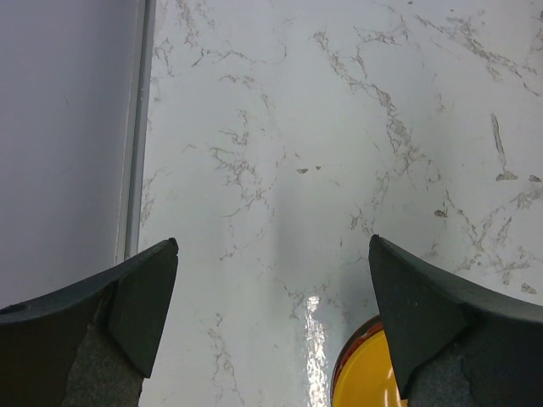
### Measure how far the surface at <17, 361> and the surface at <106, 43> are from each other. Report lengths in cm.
The estimated distance from the surface at <106, 43> to the surface at <17, 361> is 43.3 cm.

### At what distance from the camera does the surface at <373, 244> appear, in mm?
From where the picture was taken, the surface at <373, 244> is about 144 mm away.

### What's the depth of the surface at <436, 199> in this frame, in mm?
Along the camera's viewing axis, the surface at <436, 199> is 286 mm out.

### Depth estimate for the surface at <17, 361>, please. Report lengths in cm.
The depth of the surface at <17, 361> is 5.9 cm.

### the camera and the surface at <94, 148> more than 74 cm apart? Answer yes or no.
no

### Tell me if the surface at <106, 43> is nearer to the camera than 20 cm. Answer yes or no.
no

